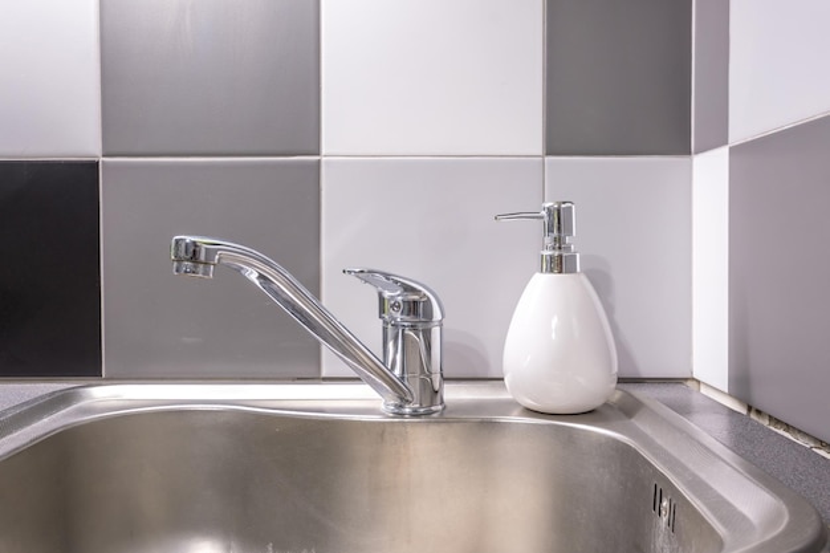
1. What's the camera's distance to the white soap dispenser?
That's 82.6 centimeters.
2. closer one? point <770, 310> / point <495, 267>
Going with point <770, 310>.
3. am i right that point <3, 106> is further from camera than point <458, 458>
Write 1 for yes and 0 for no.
1
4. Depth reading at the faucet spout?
It's 82.7 centimeters away.
